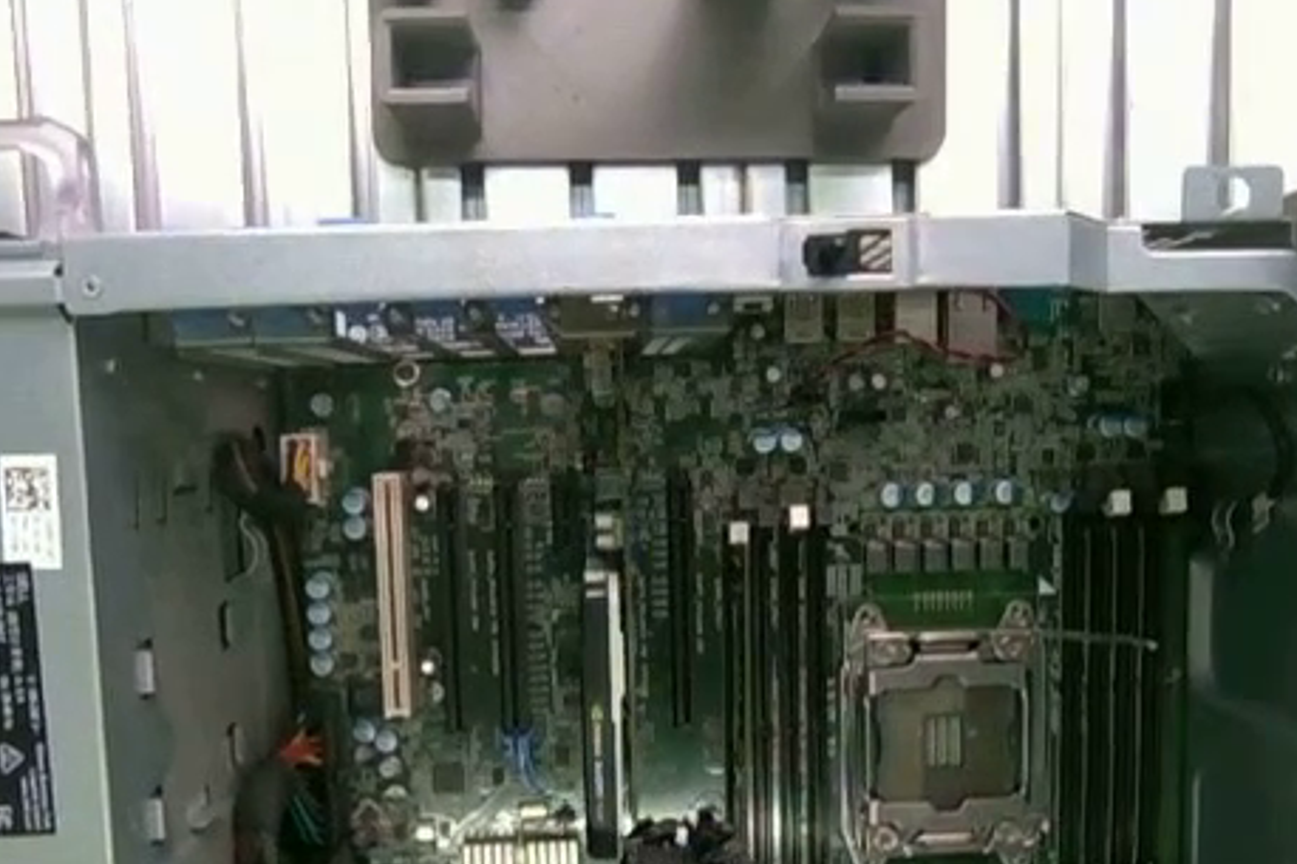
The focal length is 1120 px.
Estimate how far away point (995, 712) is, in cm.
40.9
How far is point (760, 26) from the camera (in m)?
0.399
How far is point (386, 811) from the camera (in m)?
0.408
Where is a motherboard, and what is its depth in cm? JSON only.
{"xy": [805, 576], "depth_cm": 40.2}
